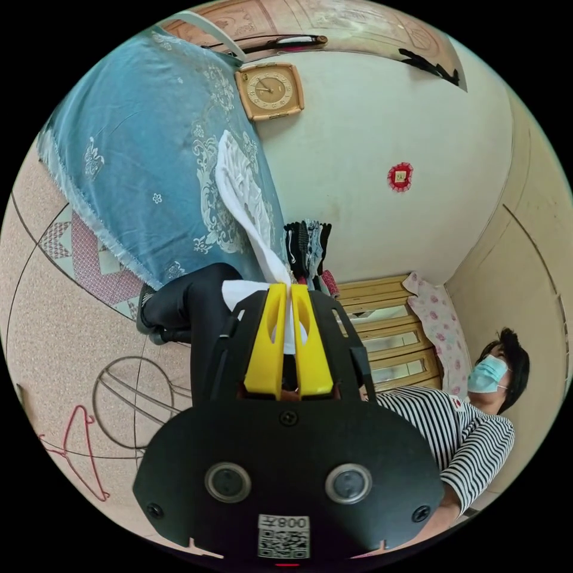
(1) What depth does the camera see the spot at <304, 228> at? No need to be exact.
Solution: Approx. 1.82 meters
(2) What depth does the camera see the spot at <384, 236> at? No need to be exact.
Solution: Approx. 2.18 meters
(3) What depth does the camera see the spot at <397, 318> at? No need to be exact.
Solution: Approx. 2.58 meters
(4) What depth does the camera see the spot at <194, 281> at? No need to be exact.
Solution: Approx. 0.53 meters
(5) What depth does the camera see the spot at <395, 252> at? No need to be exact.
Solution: Approx. 2.44 meters
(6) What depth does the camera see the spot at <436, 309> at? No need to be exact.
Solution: Approx. 2.34 meters
